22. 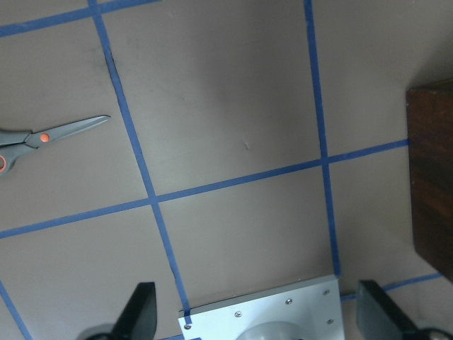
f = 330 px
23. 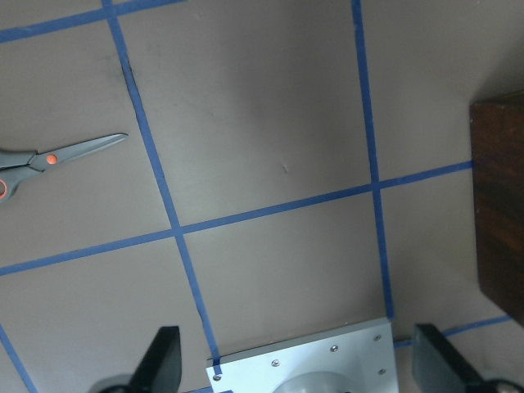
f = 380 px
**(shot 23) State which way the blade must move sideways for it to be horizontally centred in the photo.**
right

